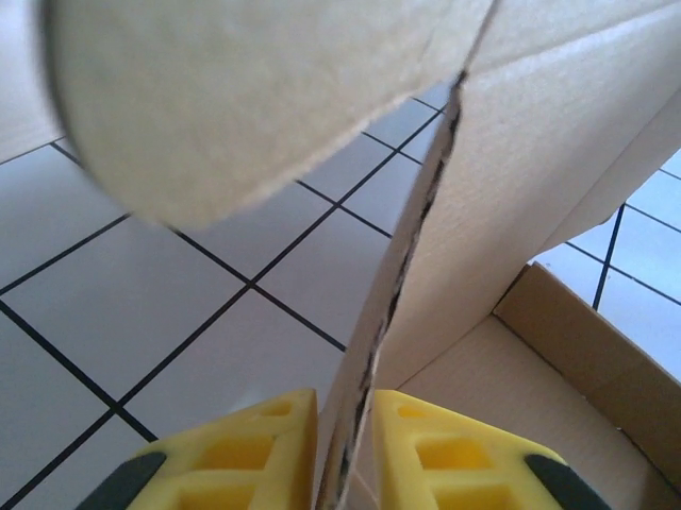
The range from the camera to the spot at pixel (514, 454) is 0.064 m.
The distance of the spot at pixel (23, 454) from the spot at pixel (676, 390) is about 0.318 m.
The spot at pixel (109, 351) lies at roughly 0.224 m from the camera.
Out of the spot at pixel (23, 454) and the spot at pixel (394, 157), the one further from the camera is the spot at pixel (394, 157).
